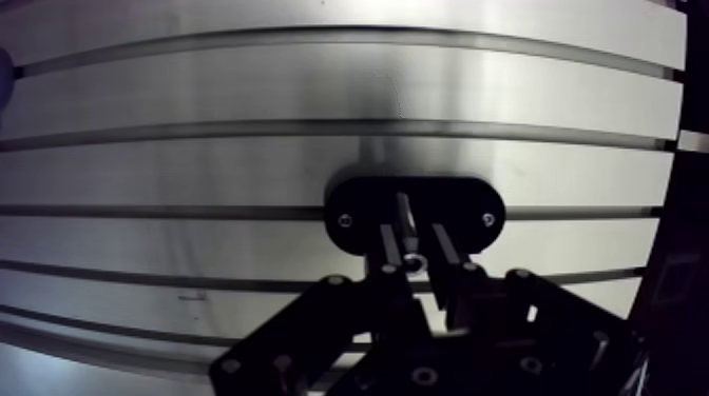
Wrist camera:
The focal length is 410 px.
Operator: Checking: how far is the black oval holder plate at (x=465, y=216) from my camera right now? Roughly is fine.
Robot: 0.22 metres
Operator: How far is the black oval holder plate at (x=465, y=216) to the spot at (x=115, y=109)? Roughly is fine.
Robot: 0.21 metres
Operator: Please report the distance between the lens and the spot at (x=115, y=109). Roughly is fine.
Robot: 0.21 metres
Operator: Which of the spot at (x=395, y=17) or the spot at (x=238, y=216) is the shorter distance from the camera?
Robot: the spot at (x=395, y=17)
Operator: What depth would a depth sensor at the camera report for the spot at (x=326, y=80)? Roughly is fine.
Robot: 0.21 metres
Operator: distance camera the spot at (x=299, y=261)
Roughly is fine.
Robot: 0.24 metres
